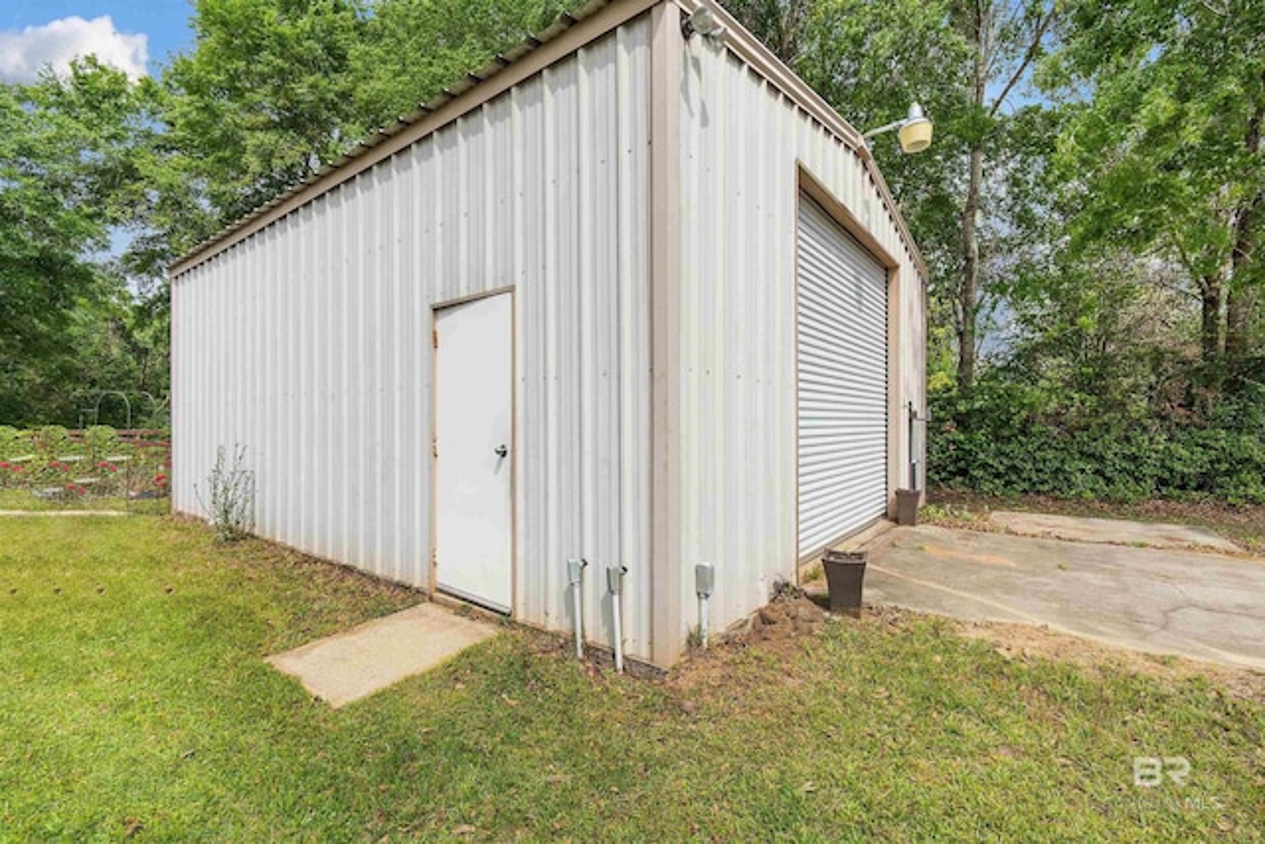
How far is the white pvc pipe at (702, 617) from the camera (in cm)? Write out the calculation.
Edges: (703, 592), (703, 649)
Real size ~ 30.9 cm
Size in the image = 649 - 592 = 57 px
Focal length ~ 550 px
Depth = focal length * real size / size in the image = 550 * 30.9 / 57 = 298.2 cm
